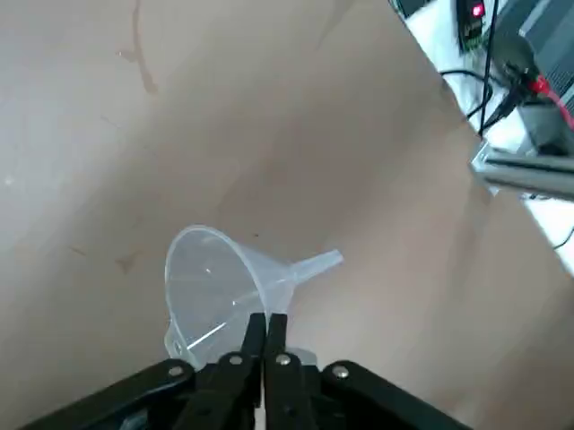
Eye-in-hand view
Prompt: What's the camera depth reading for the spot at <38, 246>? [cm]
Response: 31.8 cm

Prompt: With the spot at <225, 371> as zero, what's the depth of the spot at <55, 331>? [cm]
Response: 23.9 cm

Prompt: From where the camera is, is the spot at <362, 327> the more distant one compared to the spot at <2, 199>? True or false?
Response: True

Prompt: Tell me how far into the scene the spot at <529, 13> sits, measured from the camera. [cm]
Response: 40.7 cm

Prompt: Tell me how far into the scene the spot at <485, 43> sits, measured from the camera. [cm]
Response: 44.2 cm

